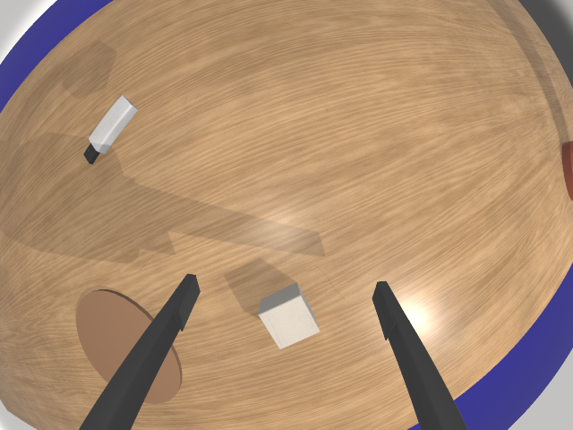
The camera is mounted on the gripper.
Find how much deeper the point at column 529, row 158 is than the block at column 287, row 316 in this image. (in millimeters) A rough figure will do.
around 33 millimeters
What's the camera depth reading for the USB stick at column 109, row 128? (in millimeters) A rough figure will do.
around 116 millimeters
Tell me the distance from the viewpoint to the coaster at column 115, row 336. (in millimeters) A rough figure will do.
around 121 millimeters
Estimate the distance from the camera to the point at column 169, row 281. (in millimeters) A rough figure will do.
around 127 millimeters
